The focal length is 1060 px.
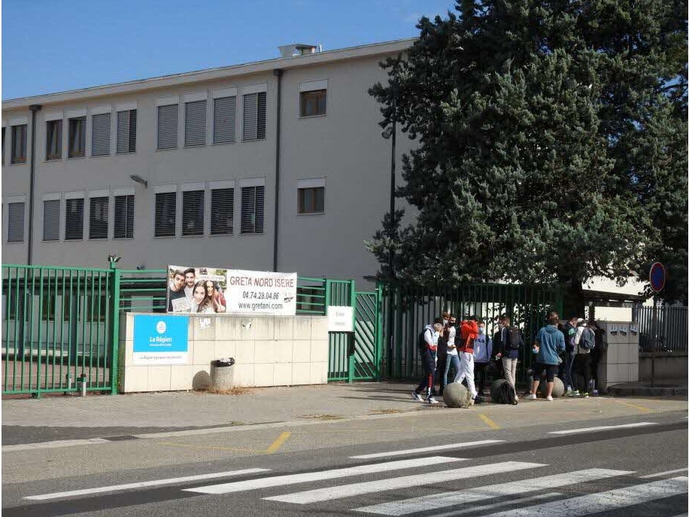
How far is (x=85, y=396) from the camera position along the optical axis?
1844 centimetres

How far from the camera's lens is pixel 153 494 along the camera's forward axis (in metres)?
8.66

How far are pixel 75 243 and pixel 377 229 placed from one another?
527 inches

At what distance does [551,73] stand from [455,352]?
25.7 ft

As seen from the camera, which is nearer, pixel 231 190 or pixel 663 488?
pixel 663 488

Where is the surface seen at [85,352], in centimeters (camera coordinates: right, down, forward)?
(-454, 165, 1852)

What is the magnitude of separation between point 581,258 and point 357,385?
19.1ft

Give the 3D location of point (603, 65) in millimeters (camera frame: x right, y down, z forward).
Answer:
(6137, -4578, 25016)

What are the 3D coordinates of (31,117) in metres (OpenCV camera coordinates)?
(-12.52, -5.62, 42.22)

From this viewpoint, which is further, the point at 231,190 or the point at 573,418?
the point at 231,190

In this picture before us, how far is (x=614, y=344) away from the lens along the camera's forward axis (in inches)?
923

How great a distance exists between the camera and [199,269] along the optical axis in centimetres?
2017

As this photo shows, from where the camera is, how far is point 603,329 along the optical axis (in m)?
23.1

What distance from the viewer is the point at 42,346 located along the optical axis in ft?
58.4

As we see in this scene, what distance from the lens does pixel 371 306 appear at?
991 inches

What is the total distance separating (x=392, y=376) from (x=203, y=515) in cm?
1811

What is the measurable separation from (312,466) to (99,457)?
2451mm

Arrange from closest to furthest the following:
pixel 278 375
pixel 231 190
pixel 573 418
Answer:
pixel 573 418, pixel 278 375, pixel 231 190

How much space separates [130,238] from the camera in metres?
40.0

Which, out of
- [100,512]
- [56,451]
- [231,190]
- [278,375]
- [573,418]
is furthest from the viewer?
[231,190]

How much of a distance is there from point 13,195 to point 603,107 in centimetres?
2626

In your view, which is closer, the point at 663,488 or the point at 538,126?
the point at 663,488

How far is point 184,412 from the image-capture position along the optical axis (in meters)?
16.7
